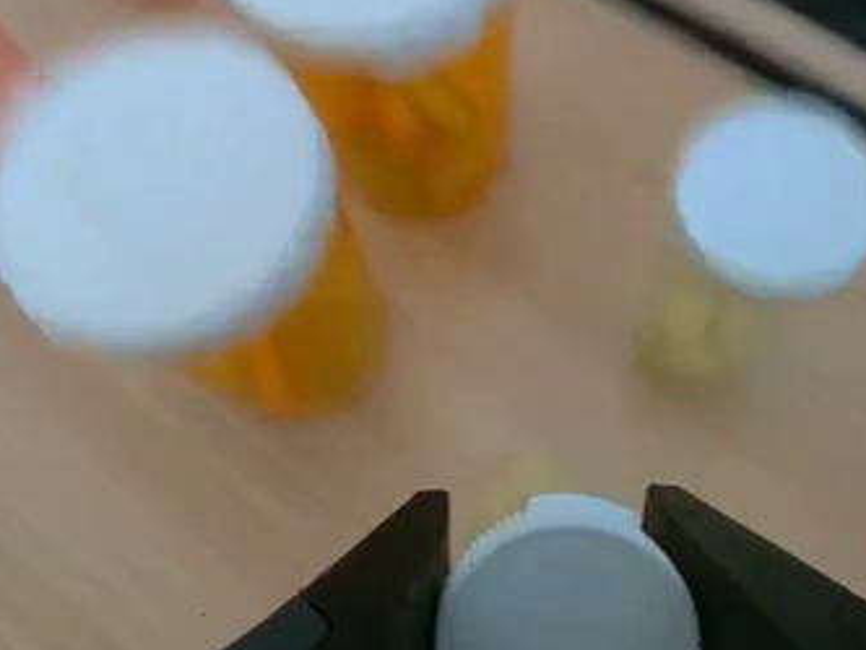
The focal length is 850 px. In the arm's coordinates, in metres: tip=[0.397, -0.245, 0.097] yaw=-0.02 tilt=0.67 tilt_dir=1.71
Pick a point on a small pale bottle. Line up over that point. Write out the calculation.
Small pale bottle: pixel (765, 227)
Going straight down, the gripper lands at: (547, 524)
Gap right in the picture ≈ 0.028 m
Gap up in the picture ≈ 0.036 m
Picture right, in the arm's axes = (cos(yaw), sin(yaw)) = (cos(-0.02), sin(-0.02)) = (1.000, -0.020)
Picture up, in the arm's axes = (-sin(yaw), cos(yaw)) = (0.020, 1.000)
Move = gap right · picture right + gap up · picture up = 0.028 · (1.000, -0.020) + 0.036 · (0.020, 1.000) = (0.029, 0.035) m
Target = tip + move = (0.397, -0.245) + (0.029, 0.035) = (0.426, -0.210) m
Length of the move = √(0.029² + 0.035²) = 0.045 m
Lined up before the move (within 0.02 m)? 0.045 ≥ 0.02, so no
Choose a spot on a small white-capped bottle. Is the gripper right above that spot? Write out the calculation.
Small white-capped bottle: pixel (570, 630)
Going straight down, the gripper lands at: (547, 524)
Gap right in the picture ≈ 0.002 m
Gap up in the picture ≈ -0.013 m
Picture right, in the arm's axes = (cos(yaw), sin(yaw)) = (cos(-0.02), sin(-0.02)) = (1.000, -0.020)
Picture up, in the arm's axes = (-sin(yaw), cos(yaw)) = (0.020, 1.000)
Move = gap right · picture right + gap up · picture up = 0.002 · (1.000, -0.020) + (-0.013) · (0.020, 1.000) = (0.002, -0.013) m
Target = tip + move = (0.397, -0.245) + (0.002, -0.013) = (0.399, -0.258) m
Length of the move = √(0.002² + (-0.013)²) = 0.013 m
Lined up (within 0.02 m)? 0.013 < 0.02, so yes
